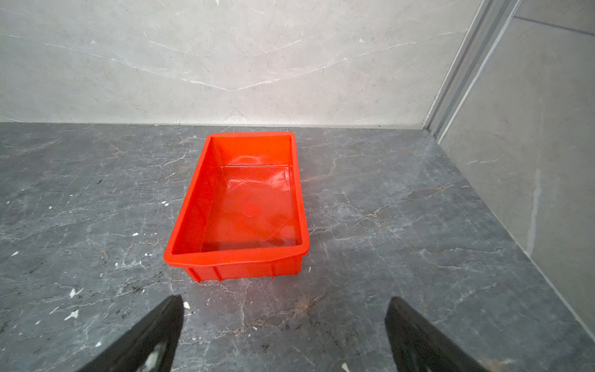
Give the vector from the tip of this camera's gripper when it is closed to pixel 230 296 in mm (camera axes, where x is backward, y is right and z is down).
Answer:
(-124, -59, 59)

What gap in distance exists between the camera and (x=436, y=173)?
0.347 m

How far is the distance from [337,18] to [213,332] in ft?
1.496

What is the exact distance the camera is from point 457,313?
0.207 meters

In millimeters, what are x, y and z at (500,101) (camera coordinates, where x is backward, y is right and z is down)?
(-342, 351, -128)

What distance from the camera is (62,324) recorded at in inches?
7.92

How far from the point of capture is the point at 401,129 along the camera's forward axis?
43.8 cm

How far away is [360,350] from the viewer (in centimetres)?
18.8

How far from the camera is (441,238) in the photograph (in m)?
0.264

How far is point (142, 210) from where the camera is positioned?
295 millimetres

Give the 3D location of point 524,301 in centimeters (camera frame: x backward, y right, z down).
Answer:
(-21.5, 24.5, 11.3)

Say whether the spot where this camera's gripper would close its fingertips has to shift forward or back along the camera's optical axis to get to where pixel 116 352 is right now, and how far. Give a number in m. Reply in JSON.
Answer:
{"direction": "back", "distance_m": 0.032}

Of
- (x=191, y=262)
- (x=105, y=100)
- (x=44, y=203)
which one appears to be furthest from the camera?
(x=105, y=100)

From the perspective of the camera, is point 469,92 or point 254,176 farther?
point 469,92

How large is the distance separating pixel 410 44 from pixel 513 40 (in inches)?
5.61

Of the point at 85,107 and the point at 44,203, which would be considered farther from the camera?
the point at 85,107

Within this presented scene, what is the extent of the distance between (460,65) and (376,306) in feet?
1.445

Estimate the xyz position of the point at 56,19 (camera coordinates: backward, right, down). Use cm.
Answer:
(-36.6, -40.7, -27.4)

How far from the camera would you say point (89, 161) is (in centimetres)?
36.7

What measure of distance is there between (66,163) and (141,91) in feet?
0.608

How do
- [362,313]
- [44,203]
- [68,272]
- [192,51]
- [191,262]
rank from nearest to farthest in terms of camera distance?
1. [191,262]
2. [362,313]
3. [68,272]
4. [44,203]
5. [192,51]

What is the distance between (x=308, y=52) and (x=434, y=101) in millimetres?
289

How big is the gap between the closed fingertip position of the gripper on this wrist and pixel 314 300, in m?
0.139

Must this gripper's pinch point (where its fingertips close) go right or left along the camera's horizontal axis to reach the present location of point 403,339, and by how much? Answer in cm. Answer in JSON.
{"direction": "right", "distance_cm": 4.5}

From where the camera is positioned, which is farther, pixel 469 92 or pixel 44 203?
pixel 469 92

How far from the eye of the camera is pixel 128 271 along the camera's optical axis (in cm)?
23.6

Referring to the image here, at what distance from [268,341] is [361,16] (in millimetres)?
460
